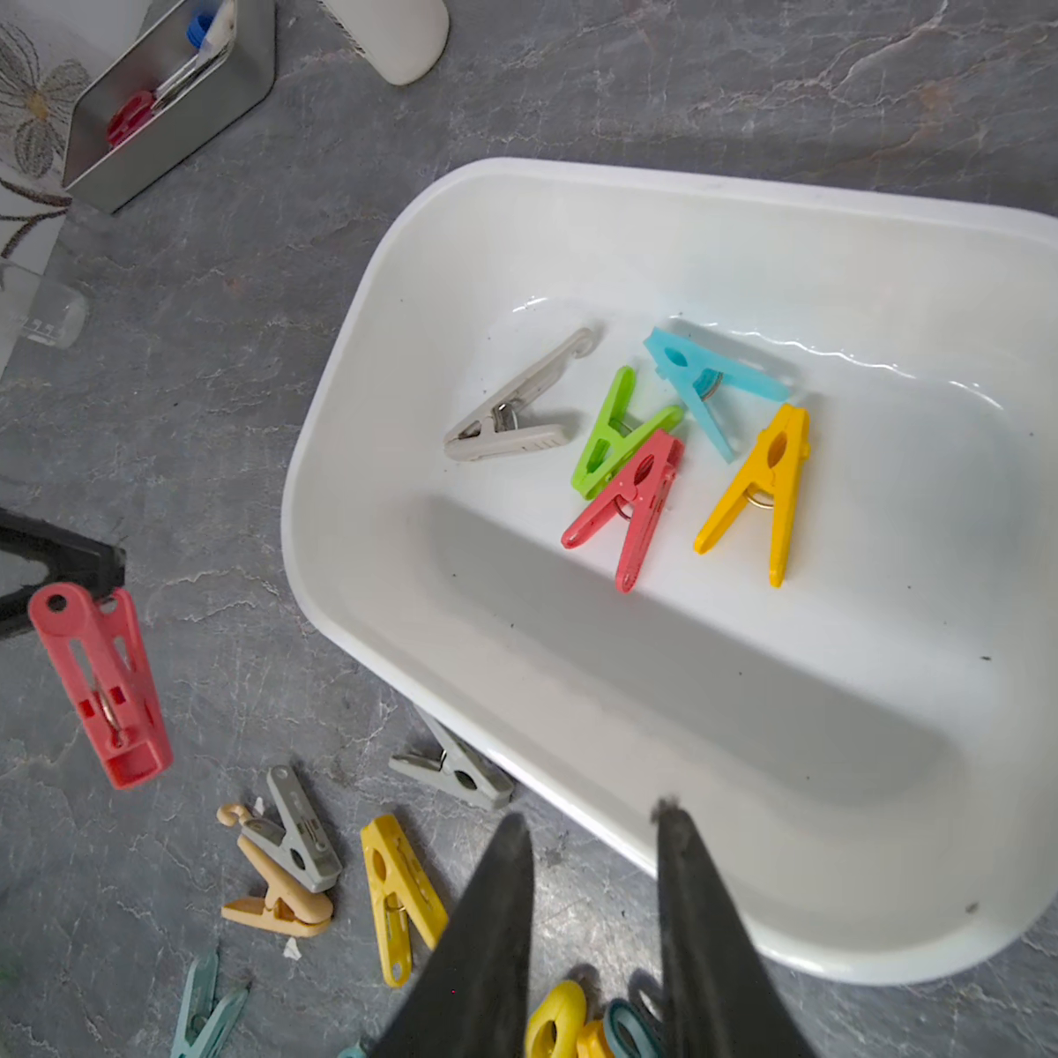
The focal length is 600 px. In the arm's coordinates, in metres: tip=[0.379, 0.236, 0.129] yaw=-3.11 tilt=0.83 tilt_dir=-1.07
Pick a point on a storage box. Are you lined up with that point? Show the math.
Storage box: at (730, 733)
Spot straight below the gripper: (734, 771)
Gap right in the image ≈ -0.002 m
Gap up in the image ≈ 0.011 m
Image right, in the arm's axes = (cos(yaw), sin(yaw)) = (cos(-3.11), sin(-3.11)) = (-1.000, -0.032)
Image up, in the arm's axes = (-sin(yaw), cos(yaw)) = (0.032, -1.000)
Move = gap right · image right + gap up · image up = -0.002 · (-1.000, -0.032) + 0.011 · (0.032, -1.000) = (0.002, -0.011) m
Target = tip + move = (0.379, 0.236) + (0.002, -0.011) = (0.381, 0.225) m
Distance to move = √(0.002² + (-0.011)²) = 0.011 m
Lined up (within 0.02 m)? 0.011 < 0.02, so yes
